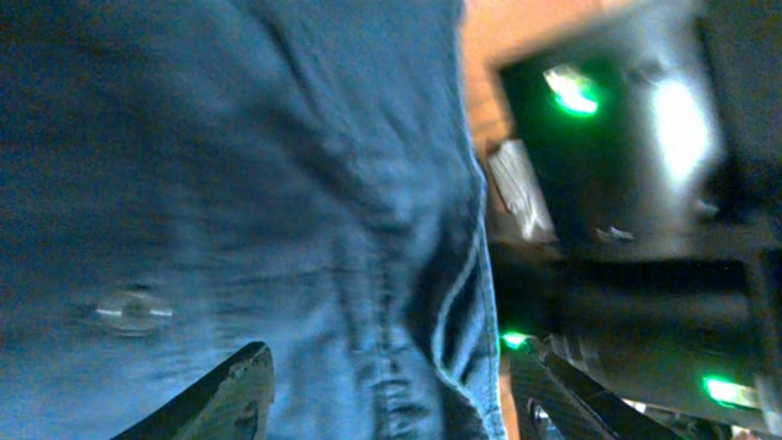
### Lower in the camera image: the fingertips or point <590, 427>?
Point <590, 427> is lower in the camera image.

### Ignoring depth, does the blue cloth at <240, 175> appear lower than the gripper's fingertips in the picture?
No.

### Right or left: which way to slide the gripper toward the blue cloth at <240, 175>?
Left, I think.

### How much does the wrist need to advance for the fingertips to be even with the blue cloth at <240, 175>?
About 14.4 cm along the axis.

